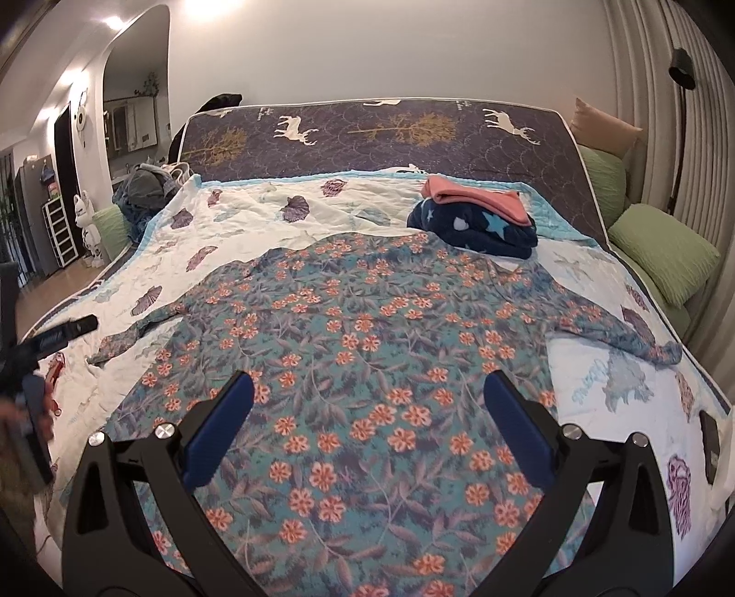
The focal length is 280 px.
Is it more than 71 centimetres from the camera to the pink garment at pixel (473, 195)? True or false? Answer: False.
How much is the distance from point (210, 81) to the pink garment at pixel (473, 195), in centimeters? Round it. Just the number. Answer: 176
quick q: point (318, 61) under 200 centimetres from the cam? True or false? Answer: True.
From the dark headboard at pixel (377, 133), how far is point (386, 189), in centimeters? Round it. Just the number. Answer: 38
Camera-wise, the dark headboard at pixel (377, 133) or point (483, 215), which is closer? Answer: point (483, 215)
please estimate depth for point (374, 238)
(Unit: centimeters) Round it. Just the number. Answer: 51
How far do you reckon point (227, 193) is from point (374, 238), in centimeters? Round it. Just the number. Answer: 85
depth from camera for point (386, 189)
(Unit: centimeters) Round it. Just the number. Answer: 87
